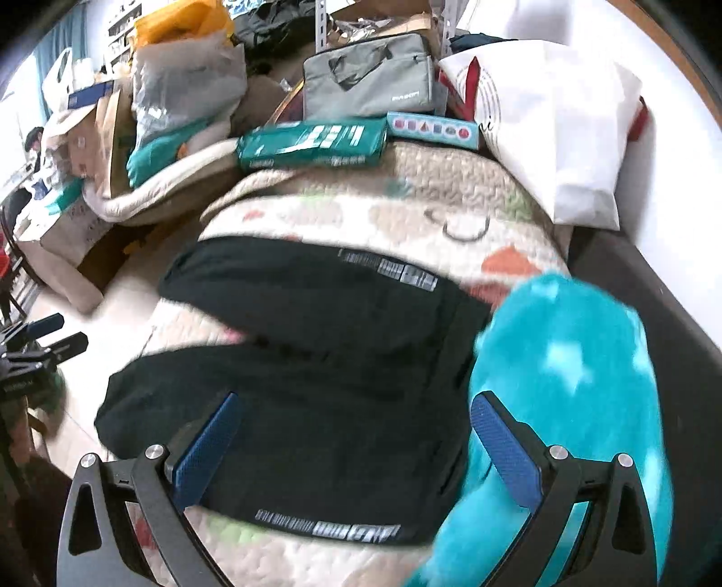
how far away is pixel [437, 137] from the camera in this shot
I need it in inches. 19.7in
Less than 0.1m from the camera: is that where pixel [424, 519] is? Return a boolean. False
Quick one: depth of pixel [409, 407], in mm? 271mm
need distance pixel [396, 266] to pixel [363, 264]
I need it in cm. 4.5cm
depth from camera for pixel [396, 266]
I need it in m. 0.369m
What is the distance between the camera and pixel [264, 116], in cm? 66.3cm
